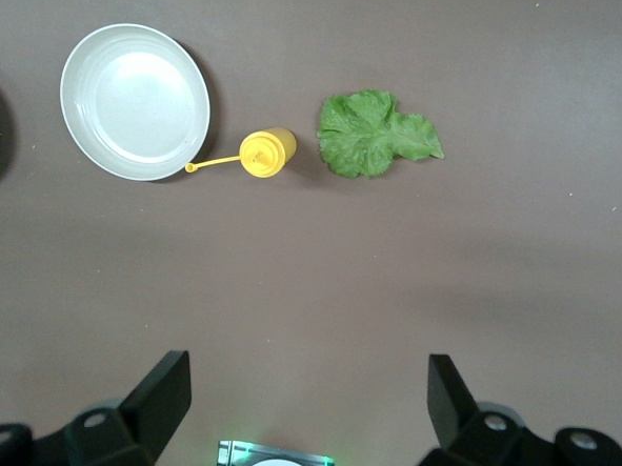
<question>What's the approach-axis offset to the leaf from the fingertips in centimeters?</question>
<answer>39.4 cm ahead.</answer>
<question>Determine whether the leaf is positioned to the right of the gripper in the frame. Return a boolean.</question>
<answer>true</answer>
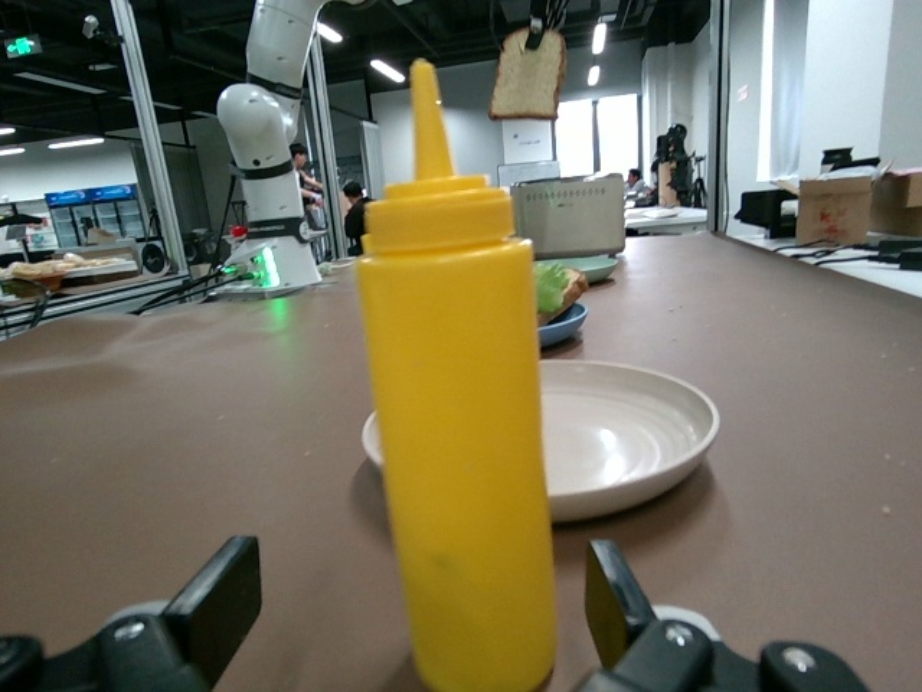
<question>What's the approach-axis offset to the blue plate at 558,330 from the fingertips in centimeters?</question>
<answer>37.9 cm ahead.</answer>
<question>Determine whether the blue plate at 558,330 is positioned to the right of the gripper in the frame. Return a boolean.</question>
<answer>true</answer>
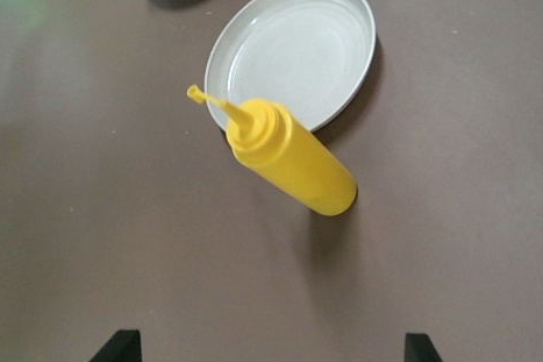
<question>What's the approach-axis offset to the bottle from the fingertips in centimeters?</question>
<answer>13.0 cm ahead.</answer>
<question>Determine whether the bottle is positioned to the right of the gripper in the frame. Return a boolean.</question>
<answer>false</answer>
